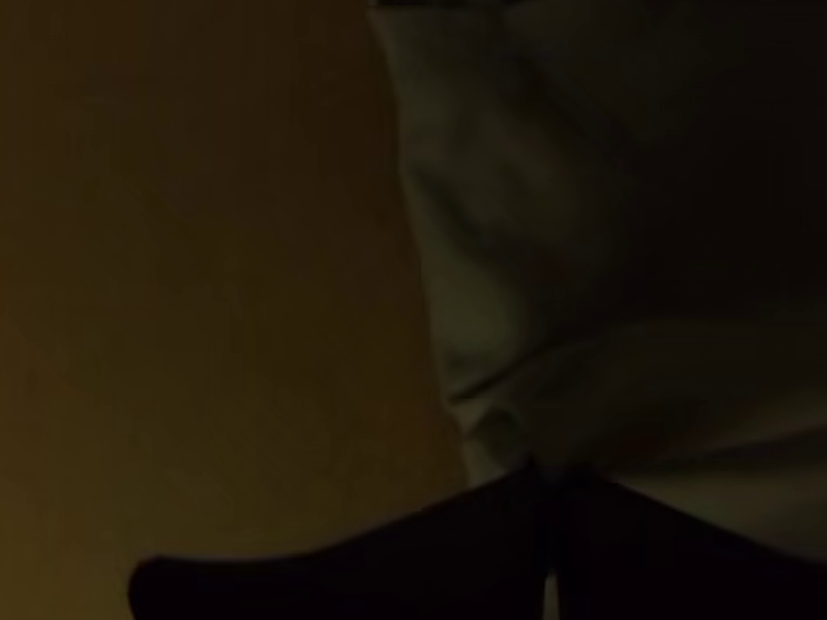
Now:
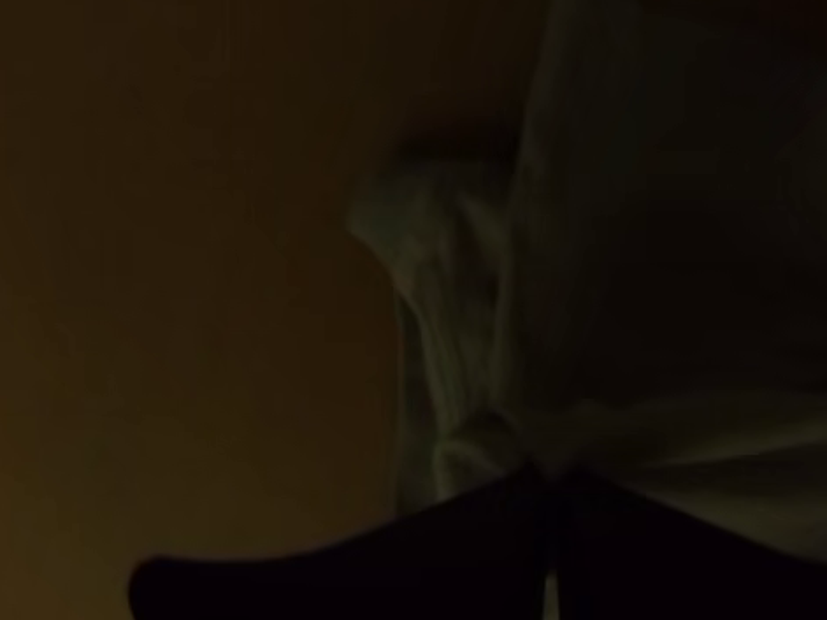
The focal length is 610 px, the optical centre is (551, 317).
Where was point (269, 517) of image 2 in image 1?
out of view
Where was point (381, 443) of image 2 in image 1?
out of view
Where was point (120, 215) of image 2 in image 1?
out of view
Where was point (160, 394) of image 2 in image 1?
out of view
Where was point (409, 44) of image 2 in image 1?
out of view
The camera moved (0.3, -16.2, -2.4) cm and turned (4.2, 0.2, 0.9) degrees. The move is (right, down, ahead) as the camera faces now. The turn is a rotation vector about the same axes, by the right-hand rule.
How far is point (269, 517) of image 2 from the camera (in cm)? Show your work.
Match in image 1: out of view, so can't triangulate
Depth ≈ 19.0 cm
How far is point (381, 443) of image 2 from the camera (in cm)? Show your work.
Match in image 1: out of view, so can't triangulate
Depth ≈ 19.9 cm
